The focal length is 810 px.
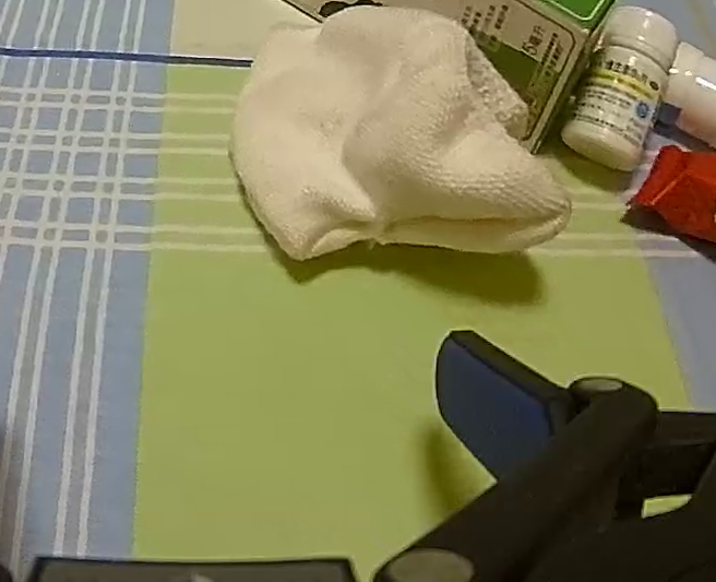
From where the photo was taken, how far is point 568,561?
0.222 ft

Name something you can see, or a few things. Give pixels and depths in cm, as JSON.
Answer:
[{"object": "crumpled white cloth", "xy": [384, 140], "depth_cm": 18.7}]

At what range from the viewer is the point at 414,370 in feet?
0.690

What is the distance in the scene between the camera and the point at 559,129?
26.5 cm

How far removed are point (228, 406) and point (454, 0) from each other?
13.3cm

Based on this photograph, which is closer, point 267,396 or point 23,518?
point 23,518

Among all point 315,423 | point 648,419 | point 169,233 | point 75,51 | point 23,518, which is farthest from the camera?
point 75,51

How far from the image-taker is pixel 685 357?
22.5 centimetres

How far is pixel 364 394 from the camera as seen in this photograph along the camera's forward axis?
0.671ft

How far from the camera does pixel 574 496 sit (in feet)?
0.269

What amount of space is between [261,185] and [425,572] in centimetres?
15.4

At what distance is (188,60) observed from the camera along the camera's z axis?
25.5 cm

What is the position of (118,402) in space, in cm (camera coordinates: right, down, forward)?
(-5.7, 2.8, 19.2)

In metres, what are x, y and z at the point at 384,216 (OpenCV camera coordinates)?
(0.007, -0.018, 0.204)

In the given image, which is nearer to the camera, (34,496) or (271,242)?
(34,496)

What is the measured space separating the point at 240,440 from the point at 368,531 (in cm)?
3.8

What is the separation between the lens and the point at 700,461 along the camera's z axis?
0.097 metres
